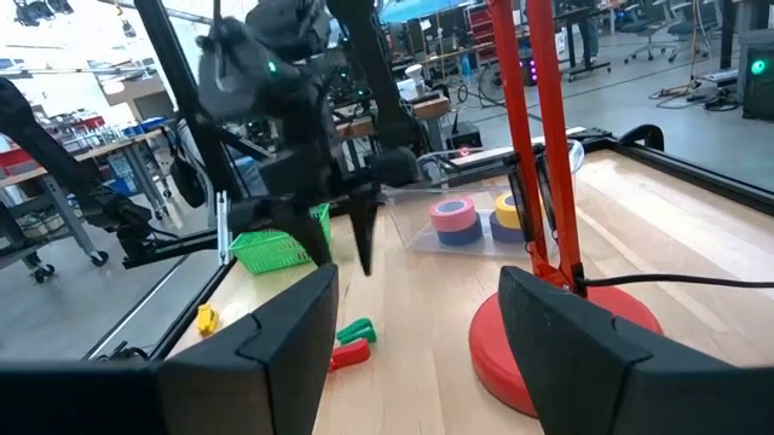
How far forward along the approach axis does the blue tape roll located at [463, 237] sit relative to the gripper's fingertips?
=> 0.360 metres.
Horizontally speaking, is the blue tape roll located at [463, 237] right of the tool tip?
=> Yes.
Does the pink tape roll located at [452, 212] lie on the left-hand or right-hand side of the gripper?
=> Right.
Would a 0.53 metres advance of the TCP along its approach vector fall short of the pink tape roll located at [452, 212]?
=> No.
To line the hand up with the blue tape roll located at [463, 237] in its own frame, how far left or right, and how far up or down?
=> Right: 0.088 metres / down: 0.144 metres.
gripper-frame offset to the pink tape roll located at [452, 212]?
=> Right: 0.071 metres / down: 0.108 metres / forward: 0.353 metres.
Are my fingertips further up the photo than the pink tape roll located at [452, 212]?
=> No.
